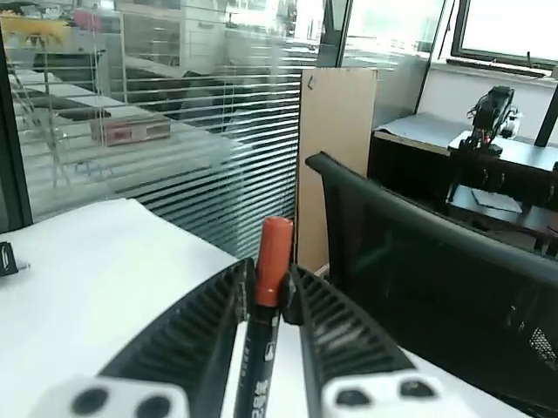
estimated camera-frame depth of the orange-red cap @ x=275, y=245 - 131 millimeters
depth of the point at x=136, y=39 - 678 millimeters
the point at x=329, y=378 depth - 81 millimeters
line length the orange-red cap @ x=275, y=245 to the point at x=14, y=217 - 599 millimeters
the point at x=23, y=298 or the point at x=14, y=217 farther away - The point at x=14, y=217
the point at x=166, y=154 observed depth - 823 millimeters
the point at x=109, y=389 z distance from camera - 73 millimeters
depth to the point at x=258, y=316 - 133 millimeters
